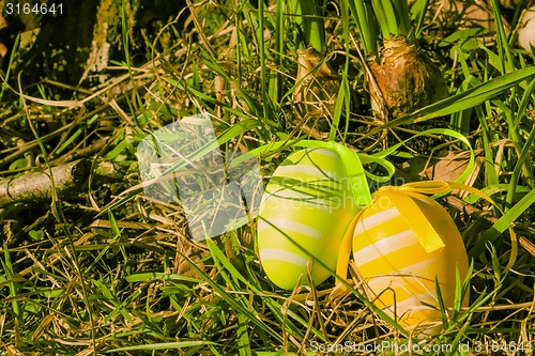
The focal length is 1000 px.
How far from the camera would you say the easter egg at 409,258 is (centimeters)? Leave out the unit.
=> 38.1
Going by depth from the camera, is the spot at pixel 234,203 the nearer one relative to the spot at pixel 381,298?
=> No.
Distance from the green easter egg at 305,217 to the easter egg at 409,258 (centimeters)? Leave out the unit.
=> 4.4
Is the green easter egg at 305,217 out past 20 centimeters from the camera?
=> Yes.
